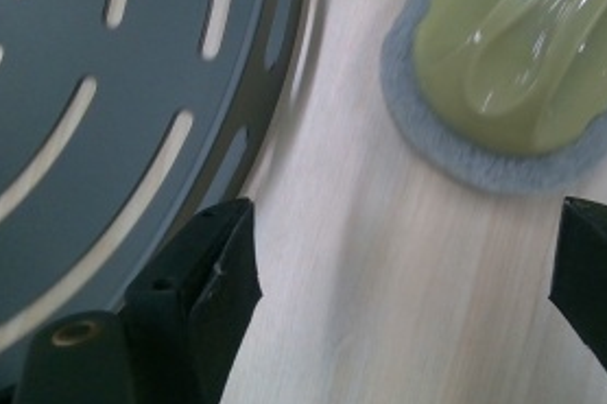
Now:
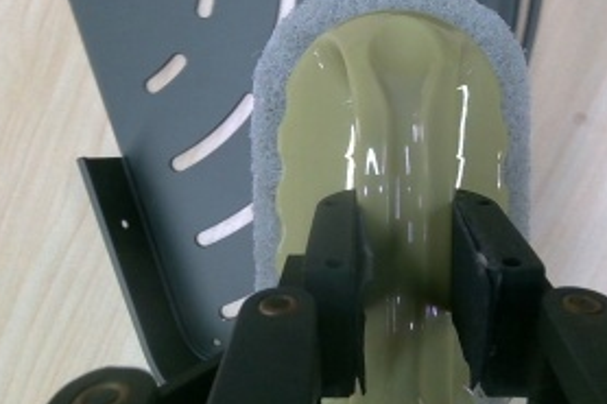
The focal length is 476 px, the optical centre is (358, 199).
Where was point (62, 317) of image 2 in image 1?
out of view
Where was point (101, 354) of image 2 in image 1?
out of view
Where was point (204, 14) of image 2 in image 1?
out of view
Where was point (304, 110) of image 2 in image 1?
out of view
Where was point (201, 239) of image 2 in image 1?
out of view
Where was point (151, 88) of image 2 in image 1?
out of view
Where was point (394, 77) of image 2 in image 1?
out of view
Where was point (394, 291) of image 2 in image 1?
out of view
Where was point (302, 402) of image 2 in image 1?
on the gripper
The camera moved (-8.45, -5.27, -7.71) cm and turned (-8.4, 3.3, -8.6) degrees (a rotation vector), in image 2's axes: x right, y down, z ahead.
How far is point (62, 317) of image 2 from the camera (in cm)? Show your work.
In image 1: out of view, so can't triangulate
Depth by eye: about 25.4 cm
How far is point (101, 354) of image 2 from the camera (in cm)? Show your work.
In image 1: out of view, so can't triangulate
Depth by eye: about 25.5 cm
